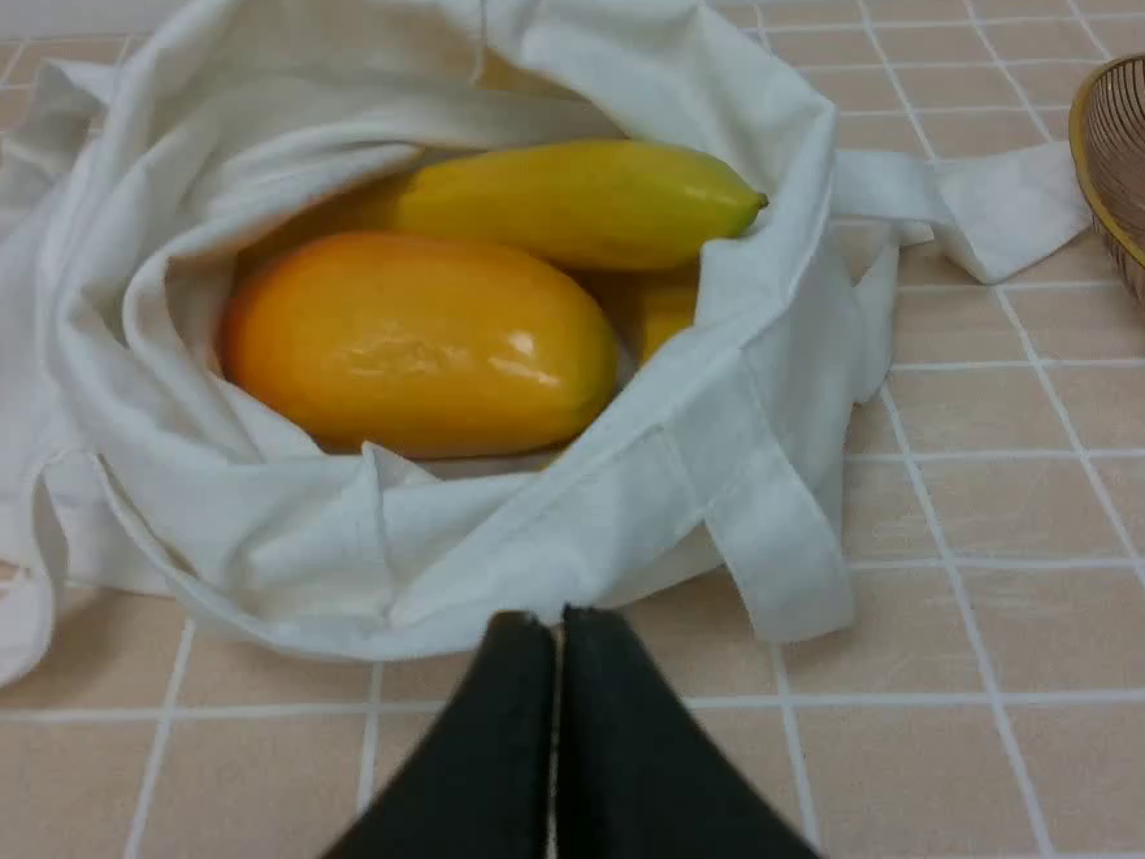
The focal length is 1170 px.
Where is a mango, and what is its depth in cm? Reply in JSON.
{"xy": [428, 373], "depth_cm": 26.9}
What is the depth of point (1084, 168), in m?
0.346
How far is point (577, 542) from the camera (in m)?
0.231
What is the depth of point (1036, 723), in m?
0.258
